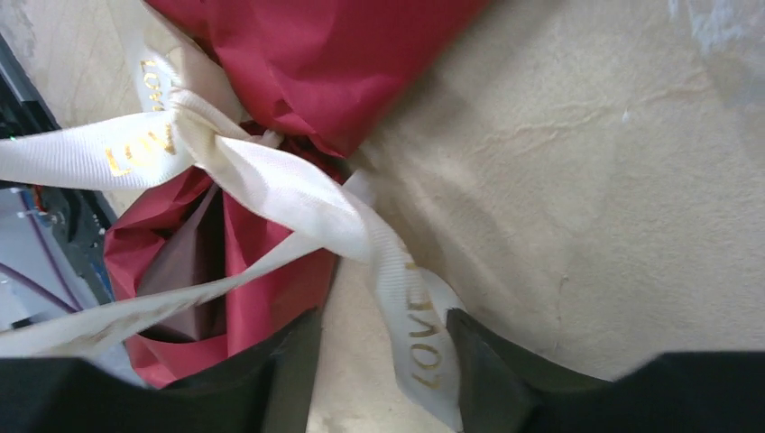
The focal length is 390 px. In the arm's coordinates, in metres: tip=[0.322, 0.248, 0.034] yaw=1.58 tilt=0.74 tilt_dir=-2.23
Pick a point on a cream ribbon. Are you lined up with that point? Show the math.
Cream ribbon: pixel (128, 152)
Where the gripper would land if lowered straight down: (417, 292)
Error right in the image ≈ -0.058 m
Error up in the image ≈ 0.063 m
Image right, in the arm's axes = (cos(yaw), sin(yaw)) = (cos(1.58), sin(1.58)) = (-0.009, 1.000)
Image up, in the arm's axes = (-sin(yaw), cos(yaw)) = (-1.000, -0.009)
Move = error right · image right + error up · image up = -0.058 · (-0.009, 1.000) + 0.063 · (-1.000, -0.009) = (-0.062, -0.059) m
Goal = tip + move = (0.322, 0.248) + (-0.062, -0.059) = (0.260, 0.189) m
Length of the move = √((-0.062)² + (-0.059)²) = 0.086 m
Lined up (within 0.02 m)? 0.086 ≥ 0.02, so no
